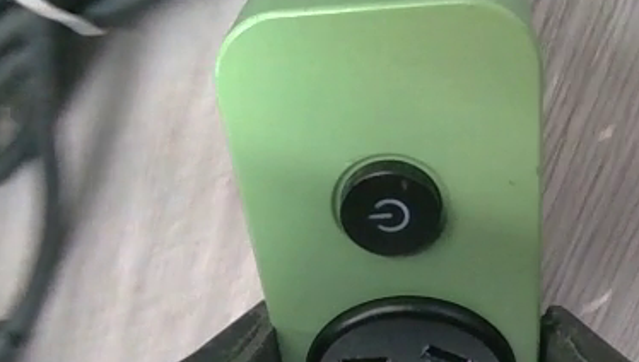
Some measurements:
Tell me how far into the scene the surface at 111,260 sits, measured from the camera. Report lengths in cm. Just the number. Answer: 22.9
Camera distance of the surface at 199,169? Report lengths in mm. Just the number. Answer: 214
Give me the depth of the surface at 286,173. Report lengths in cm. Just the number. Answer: 10.9
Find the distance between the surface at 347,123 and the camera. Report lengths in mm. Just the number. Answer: 103
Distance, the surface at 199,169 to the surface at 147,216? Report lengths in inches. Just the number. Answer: 0.9
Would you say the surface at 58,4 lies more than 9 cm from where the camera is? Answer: yes
